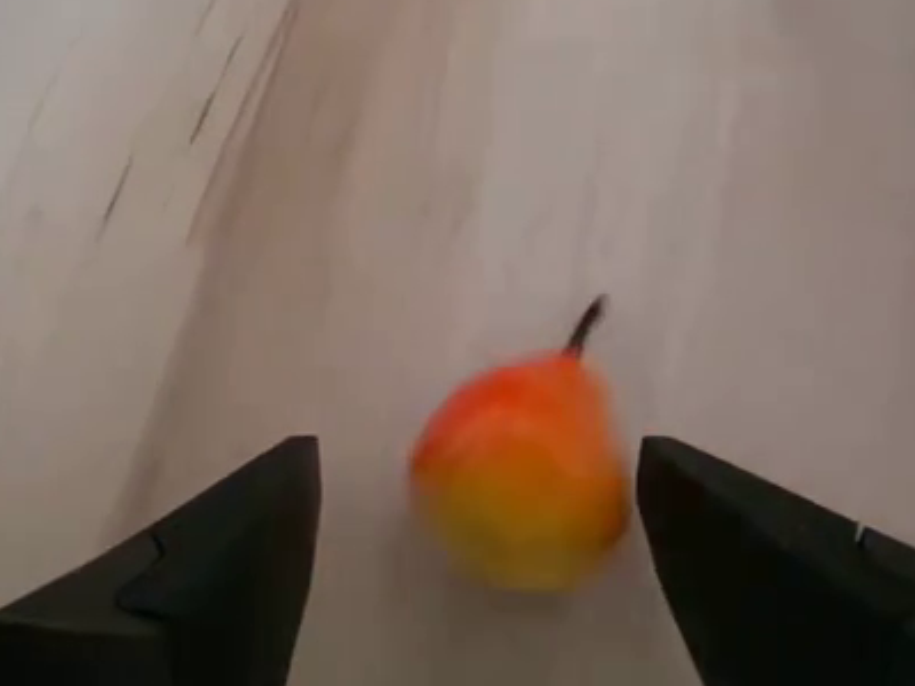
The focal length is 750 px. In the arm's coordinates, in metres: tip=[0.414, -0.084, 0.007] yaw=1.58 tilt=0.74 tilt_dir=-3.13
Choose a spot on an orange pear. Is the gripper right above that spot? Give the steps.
Orange pear: at (524, 473)
Spot straight below the gripper: (485, 475)
Error right in the picture ≈ 0.004 m
Error up in the picture ≈ -0.003 m
Picture right, in the arm's axes = (cos(yaw), sin(yaw)) = (cos(1.58), sin(1.58)) = (-0.009, 1.000)
Picture up, in the arm's axes = (-sin(yaw), cos(yaw)) = (-1.000, -0.009)
Move = error right × picture right + error up × picture up = 0.004 × (-0.009, 1.000) + (-0.003) × (-1.000, -0.009) = (0.003, 0.004) m
Goal = tip + move = (0.414, -0.084) + (0.003, 0.004) = (0.417, -0.080) m
Length of the move = √(0.003² + 0.004²) = 0.005 m
Lined up (within 0.02 m)? 0.005 < 0.02, so yes
